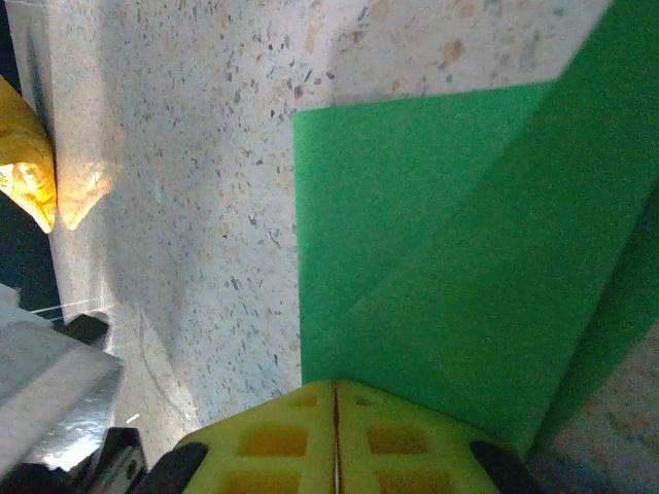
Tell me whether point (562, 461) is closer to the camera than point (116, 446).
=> Yes
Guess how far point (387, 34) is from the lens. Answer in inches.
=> Approximately 2.8 in
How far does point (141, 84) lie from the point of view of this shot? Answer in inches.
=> Approximately 6.8 in
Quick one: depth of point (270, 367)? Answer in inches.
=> Approximately 4.9 in
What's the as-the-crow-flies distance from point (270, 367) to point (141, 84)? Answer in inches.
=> Approximately 5.3 in
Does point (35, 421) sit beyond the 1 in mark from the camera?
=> Yes
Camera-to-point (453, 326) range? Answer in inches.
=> Approximately 2.8 in
